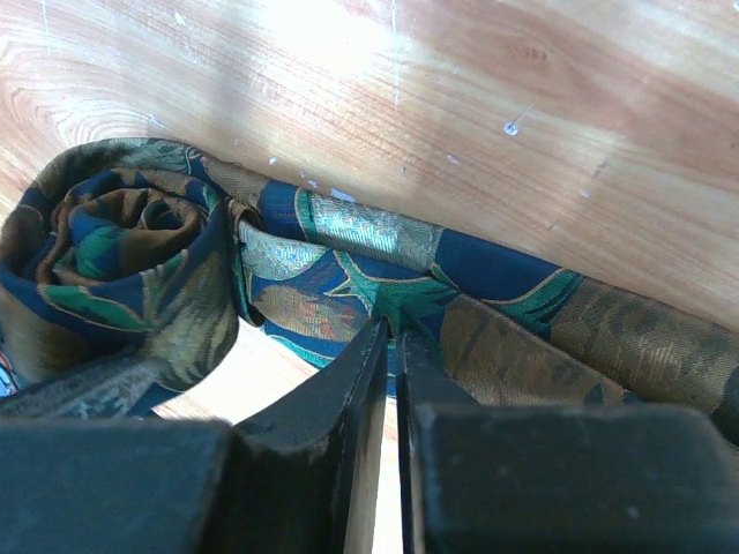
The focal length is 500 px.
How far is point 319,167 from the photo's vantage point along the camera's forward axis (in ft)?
0.472

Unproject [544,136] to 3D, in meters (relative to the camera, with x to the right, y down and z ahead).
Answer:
(0.038, -0.030, 0.103)

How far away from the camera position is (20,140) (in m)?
0.238

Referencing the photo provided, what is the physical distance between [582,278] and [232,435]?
95mm

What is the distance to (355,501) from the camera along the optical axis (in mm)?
87

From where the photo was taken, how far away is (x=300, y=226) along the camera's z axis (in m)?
0.145

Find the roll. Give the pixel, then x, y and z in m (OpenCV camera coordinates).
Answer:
(117, 247), at (-0.067, -0.008, 0.137)

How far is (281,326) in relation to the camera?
0.529ft

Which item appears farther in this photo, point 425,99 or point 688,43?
point 425,99

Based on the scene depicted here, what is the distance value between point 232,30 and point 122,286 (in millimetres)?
74

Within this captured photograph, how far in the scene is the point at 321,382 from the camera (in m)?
0.098

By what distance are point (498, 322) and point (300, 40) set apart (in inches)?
3.44

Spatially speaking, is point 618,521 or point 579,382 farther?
point 579,382

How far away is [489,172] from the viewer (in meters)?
0.114

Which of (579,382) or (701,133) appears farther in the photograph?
(579,382)

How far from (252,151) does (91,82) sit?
7.7 cm

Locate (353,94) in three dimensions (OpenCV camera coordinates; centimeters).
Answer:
(-0.4, -4.6, 12.5)

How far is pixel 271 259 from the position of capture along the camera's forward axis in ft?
0.489
